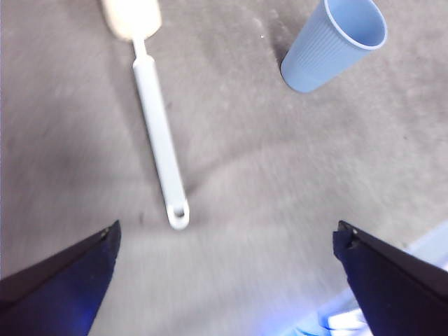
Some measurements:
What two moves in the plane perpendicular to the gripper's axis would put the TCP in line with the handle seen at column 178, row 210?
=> It's 4.8 cm left and 7.1 cm down.
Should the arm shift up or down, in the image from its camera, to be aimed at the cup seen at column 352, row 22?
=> It's up.
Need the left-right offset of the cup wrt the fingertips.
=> Best guess: 14.2 cm right.
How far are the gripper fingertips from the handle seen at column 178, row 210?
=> Close to 17.5 cm.
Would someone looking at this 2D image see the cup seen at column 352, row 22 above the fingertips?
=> Yes.
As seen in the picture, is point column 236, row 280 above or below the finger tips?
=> In the picture, point column 236, row 280 is below the finger tips.
